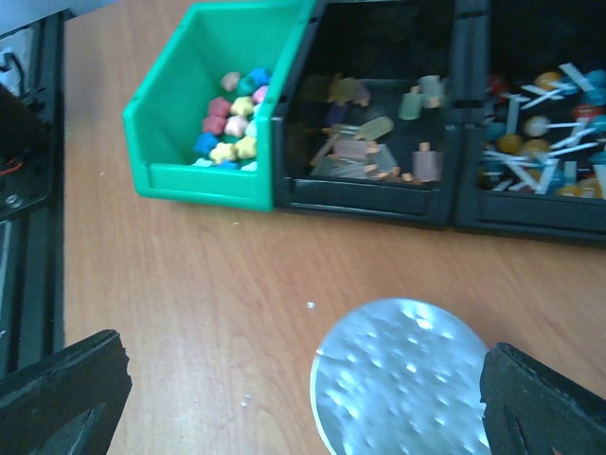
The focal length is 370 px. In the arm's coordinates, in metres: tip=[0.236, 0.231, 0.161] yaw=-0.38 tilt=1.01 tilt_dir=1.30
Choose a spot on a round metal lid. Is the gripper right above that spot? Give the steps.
Round metal lid: pixel (396, 369)
Going straight down, the gripper lands at: (341, 400)
Error right in the image ≈ 0.025 m
Error up in the image ≈ 0.012 m
Image right, in the arm's axes = (cos(yaw), sin(yaw)) = (cos(-0.38), sin(-0.38)) = (0.929, -0.371)
Image up, in the arm's axes = (-sin(yaw), cos(yaw)) = (0.371, 0.929)
Move = error right · image right + error up · image up = 0.025 · (0.929, -0.371) + 0.012 · (0.371, 0.929) = (0.028, 0.002) m
New position = tip + move = (0.236, 0.231) + (0.028, 0.002) = (0.264, 0.233) m
Distance to move = √(0.028² + 0.002²) = 0.028 m
Lined up (within 0.02 m)? 0.028 ≥ 0.02, so no
